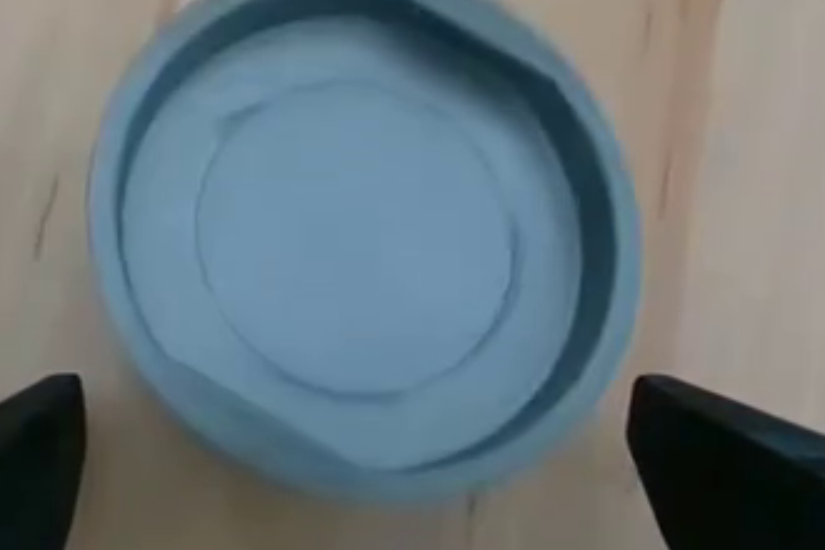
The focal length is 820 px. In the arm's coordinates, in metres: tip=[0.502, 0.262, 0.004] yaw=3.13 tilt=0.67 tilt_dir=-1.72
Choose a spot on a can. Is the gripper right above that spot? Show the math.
Can: pixel (361, 221)
Where the gripper would land: (371, 403)
Offset right in the image ≈ -0.004 m
Offset up in the image ≈ 0.020 m
Image right, in the arm's axes = (cos(yaw), sin(yaw)) = (cos(3.13), sin(3.13)) = (-1.000, 0.012)
Image up, in the arm's axes = (-sin(yaw), cos(yaw)) = (-0.012, -1.000)
Move = offset right · image right + offset up · image up = -0.004 · (-1.000, 0.012) + 0.020 · (-0.012, -1.000) = (0.004, -0.020) m
New position = tip + move = (0.502, 0.262) + (0.004, -0.020) = (0.506, 0.242) m
Distance to move = √(0.004² + (-0.020)²) = 0.02040 m
Lined up (within 0.02 m)? 0.02040 ≥ 0.02, so no
